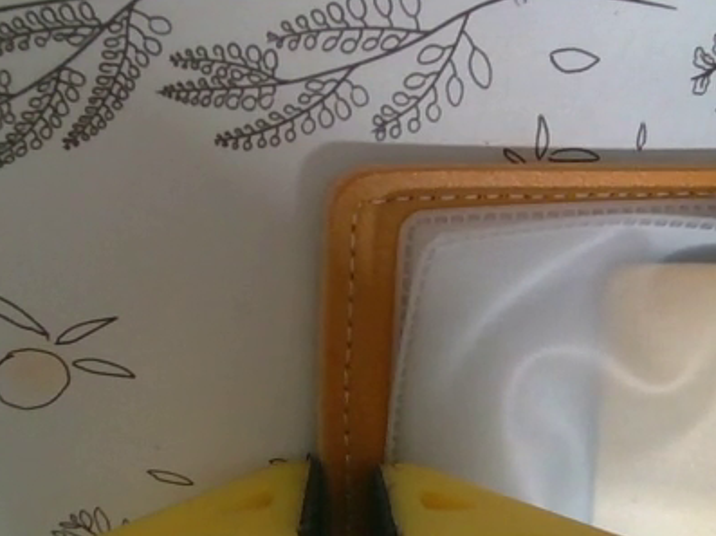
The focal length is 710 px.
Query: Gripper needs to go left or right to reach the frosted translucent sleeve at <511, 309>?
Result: right
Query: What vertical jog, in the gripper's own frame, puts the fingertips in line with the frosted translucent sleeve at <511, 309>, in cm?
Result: up: 2.4 centimetres
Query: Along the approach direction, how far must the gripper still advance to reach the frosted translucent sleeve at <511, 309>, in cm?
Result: 0.8 centimetres
